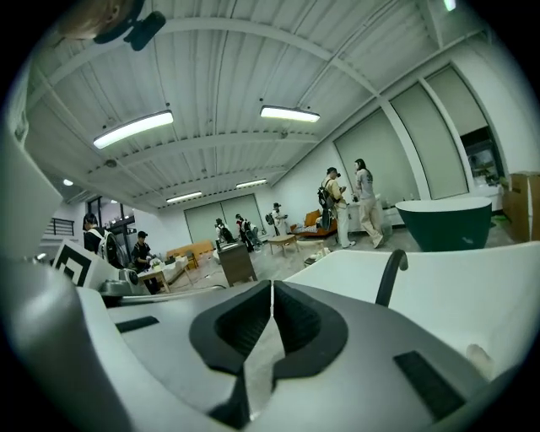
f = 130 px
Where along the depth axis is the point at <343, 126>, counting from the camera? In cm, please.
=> approx. 264.9 centimetres
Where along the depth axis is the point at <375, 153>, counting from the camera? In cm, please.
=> approx. 225.4 centimetres
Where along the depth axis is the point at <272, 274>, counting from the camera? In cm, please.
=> approx. 229.2 centimetres
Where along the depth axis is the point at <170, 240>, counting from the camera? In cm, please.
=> approx. 439.5 centimetres
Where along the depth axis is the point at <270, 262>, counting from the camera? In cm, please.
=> approx. 301.2 centimetres
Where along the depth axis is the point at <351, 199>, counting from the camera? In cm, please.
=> approx. 314.0 centimetres
